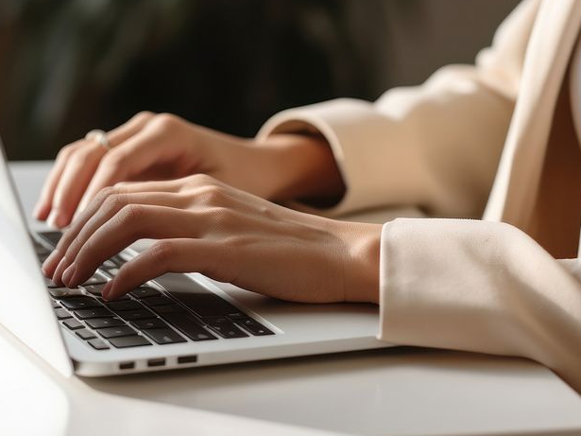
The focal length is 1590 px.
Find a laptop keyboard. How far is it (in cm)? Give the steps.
Location: (144, 309)
Edges: (49, 292), (272, 332)
Apparent size = sqrt((272 - 49)**2 + (332 - 292)**2) = 227 px
True size ~ 11.0 cm
Distance = focal length * true size / apparent size = 1590 * 11.0 / 227 = 77.0 cm
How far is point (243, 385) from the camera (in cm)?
72.4
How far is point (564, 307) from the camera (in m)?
0.75
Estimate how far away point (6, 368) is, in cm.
74.8
